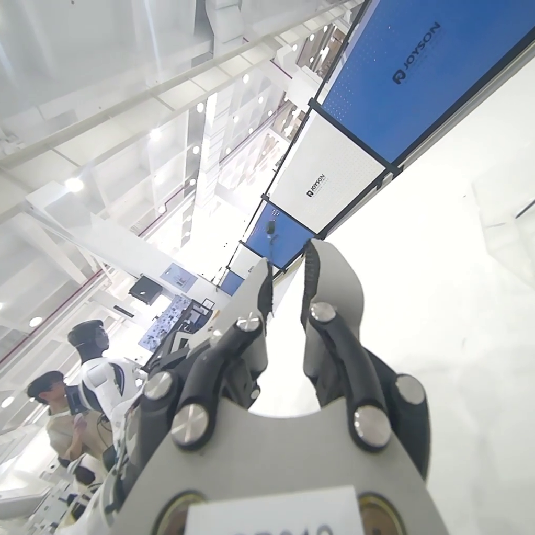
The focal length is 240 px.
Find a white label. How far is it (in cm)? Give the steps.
Pixel: (321, 520)
Edge pixels: (186, 519), (360, 519)
Span in the image = 360 - 186 = 174 px
Real span ≈ 3.2 cm
Distance from the camera = focal length * real span / span in the image = 240 * 3.2 / 174 = 4.4 cm
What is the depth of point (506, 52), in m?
1.136
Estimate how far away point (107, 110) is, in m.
3.360
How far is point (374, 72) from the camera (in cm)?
144.1
